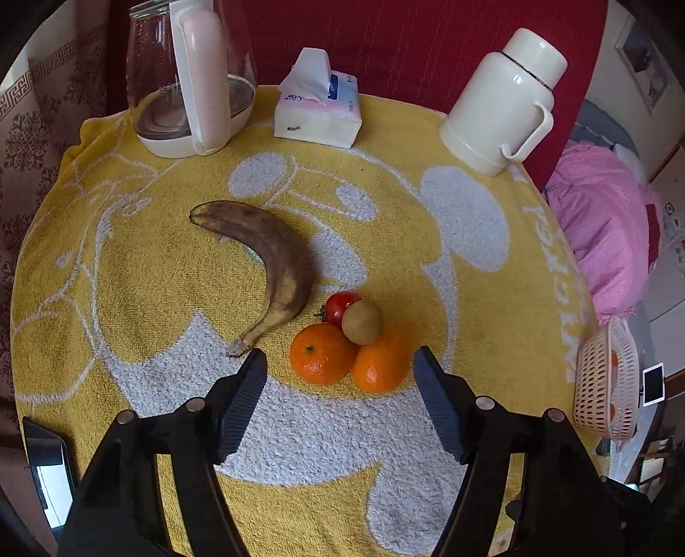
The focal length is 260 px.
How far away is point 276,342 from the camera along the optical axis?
0.18m

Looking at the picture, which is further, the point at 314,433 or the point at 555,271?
the point at 555,271

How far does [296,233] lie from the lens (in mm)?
211

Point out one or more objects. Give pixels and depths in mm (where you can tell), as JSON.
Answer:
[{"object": "brown overripe banana", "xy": [274, 257], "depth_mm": 178}, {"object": "red tomato", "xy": [341, 306]}, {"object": "phone", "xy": [47, 463]}, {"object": "cream thermos jug", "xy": [501, 94], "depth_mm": 227}, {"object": "tissue box", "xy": [319, 107], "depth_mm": 230}, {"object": "glass kettle", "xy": [189, 77]}]

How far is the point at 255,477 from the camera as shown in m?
0.13

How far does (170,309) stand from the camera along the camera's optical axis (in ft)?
0.54

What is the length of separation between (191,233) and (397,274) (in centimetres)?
17.8

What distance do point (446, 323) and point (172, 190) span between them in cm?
28.0

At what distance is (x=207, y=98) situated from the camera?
139 mm

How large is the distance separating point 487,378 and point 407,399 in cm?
8.6

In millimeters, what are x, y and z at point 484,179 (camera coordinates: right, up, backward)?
(215, 154, -329)

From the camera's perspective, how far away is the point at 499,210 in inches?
11.95

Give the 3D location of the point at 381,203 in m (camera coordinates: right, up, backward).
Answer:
(0.040, 0.077, -0.247)

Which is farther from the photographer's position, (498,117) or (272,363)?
(498,117)

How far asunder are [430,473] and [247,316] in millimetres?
186

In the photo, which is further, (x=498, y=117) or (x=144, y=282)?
(x=498, y=117)

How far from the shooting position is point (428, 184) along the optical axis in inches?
11.13

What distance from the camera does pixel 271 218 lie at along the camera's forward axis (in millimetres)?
187
